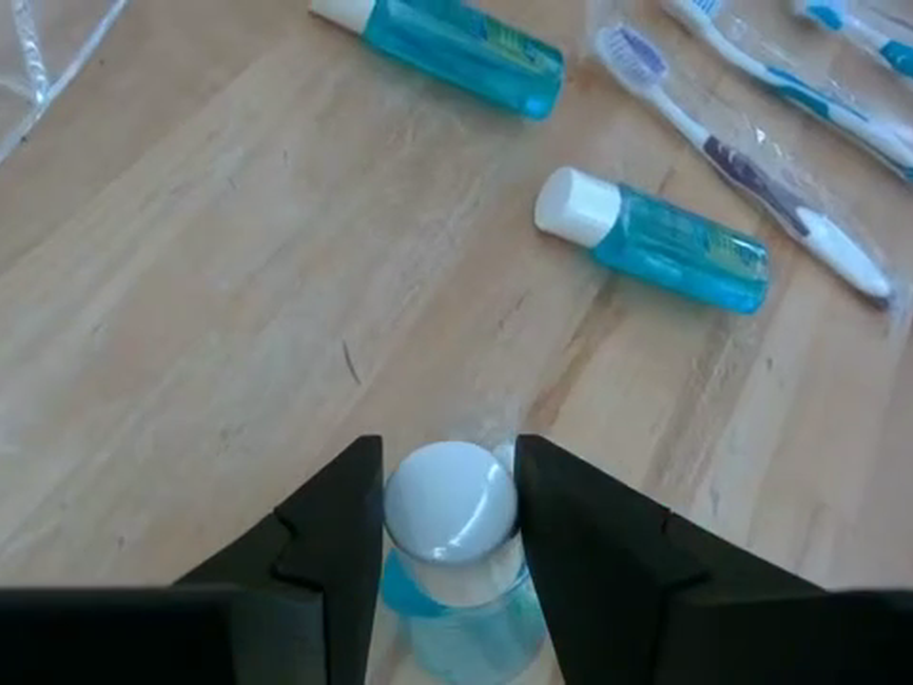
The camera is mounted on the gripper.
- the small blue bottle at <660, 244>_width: 0.03 m
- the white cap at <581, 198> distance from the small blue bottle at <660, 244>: 0.03 m
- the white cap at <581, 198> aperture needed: 0.03 m
